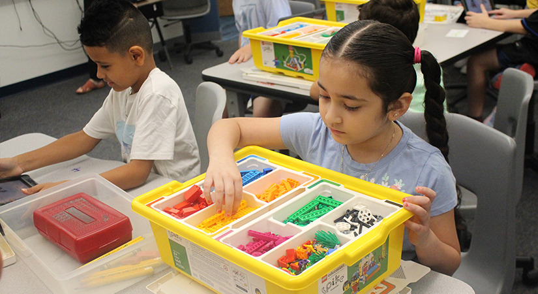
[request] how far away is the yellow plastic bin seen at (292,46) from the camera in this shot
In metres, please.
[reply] about 2.12 metres
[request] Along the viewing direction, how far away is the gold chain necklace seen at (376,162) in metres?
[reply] about 1.36 metres
